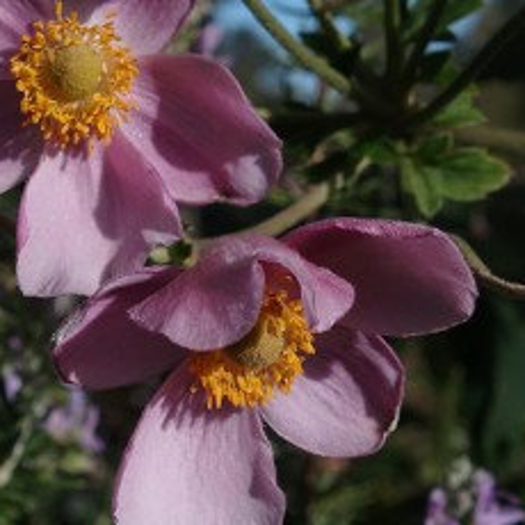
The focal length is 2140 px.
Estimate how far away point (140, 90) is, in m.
0.309
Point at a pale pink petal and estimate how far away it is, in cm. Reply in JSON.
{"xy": [197, 489], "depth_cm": 30.0}
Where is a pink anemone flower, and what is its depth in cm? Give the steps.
Position in the image: (256, 375)
Endpoints: (115, 507), (430, 229)
Size in the image = √((430 − 115)² + (507 − 229)²) = 420 px
Physical size ≈ 5.8 cm
Distance = focal length × physical size ÷ size in the image = 2140 × 5.8 ÷ 420 = 29.6 cm
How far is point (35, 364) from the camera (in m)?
0.347
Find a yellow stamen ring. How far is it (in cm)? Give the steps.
Position in the image: (74, 78)
Endpoints: (58, 1), (92, 142)
Size in the image = √((92 − 58)² + (142 − 1)²) = 145 px
Physical size ≈ 2.1 cm
Distance = focal length × physical size ÷ size in the image = 2140 × 2.1 ÷ 145 = 31.0 cm
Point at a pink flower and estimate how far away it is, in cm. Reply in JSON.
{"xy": [60, 83], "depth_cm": 29.7}
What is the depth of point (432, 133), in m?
0.311
